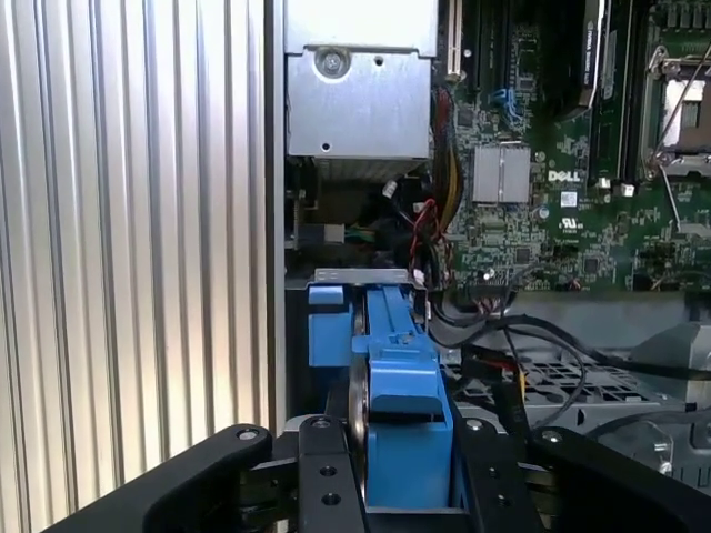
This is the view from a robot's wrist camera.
> Range to the spot at (491, 472)?
Approx. 9.4 centimeters.
> depth of the blue carrier located at (402, 412)
Approx. 11.0 centimeters.
> Estimate, in the real 3D scene, the distance from the spot at (264, 327) to the blue carrier located at (402, 412).
Approx. 27.3 centimeters.
> how far apart the spot at (676, 72) and the spot at (246, 67)
Approx. 33.7 centimeters.
